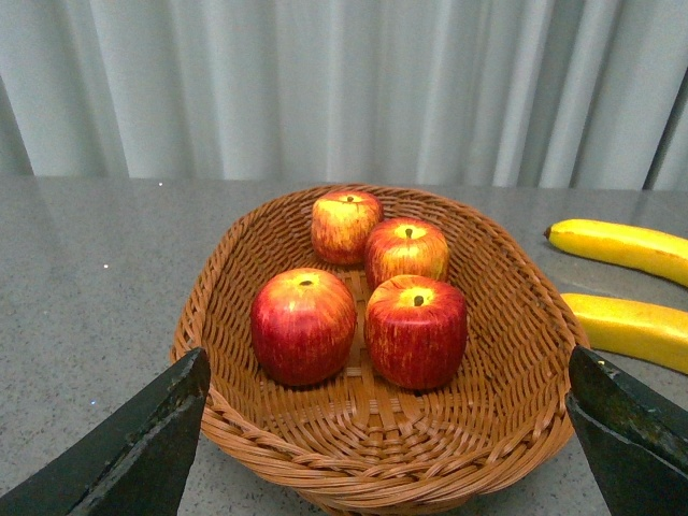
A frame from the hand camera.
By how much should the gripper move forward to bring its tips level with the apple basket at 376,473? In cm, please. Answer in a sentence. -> Along the gripper's pointing direction, the apple basket at 376,473 lies ahead of the fingertips by 2.6 cm.
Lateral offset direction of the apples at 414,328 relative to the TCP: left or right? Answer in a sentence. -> To reach the apples at 414,328, the hand has to go right.
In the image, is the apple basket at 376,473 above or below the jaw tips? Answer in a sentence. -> In the image, the apple basket at 376,473 is below the jaw tips.
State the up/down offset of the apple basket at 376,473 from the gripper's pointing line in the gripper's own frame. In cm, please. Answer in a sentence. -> In gripper coordinates, the vertical delta from the gripper's pointing axis to the apple basket at 376,473 is 8.5 cm down.
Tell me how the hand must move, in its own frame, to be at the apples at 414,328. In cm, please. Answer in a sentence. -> In the gripper's frame, the offset from the fingertips to the apples at 414,328 is 3.2 cm right, 8.5 cm down and 11.7 cm forward.
